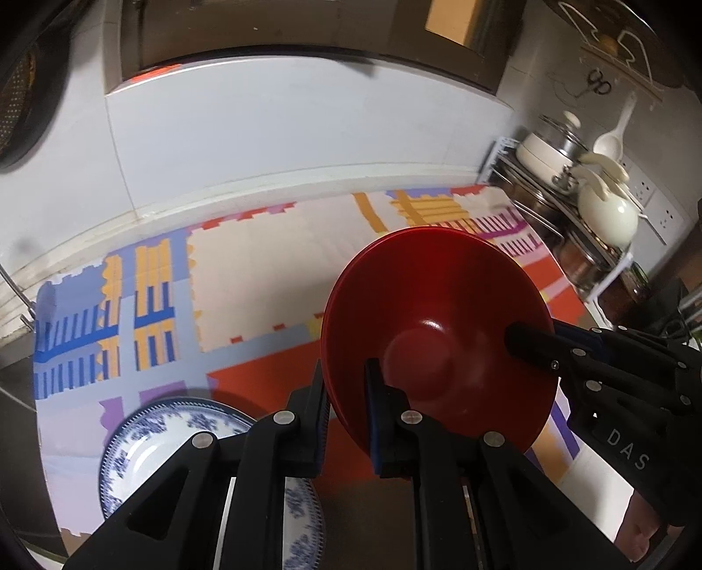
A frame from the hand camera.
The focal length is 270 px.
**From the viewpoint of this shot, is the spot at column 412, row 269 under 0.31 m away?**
yes

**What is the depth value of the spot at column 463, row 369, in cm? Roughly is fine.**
It's 15 cm away.

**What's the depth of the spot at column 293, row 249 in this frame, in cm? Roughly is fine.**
Somewhere near 36 cm.

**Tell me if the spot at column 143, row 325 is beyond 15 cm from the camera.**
yes

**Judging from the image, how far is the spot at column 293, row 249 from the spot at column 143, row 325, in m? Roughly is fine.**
approx 0.22 m

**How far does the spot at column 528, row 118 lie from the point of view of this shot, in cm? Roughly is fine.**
Somewhere near 46 cm.

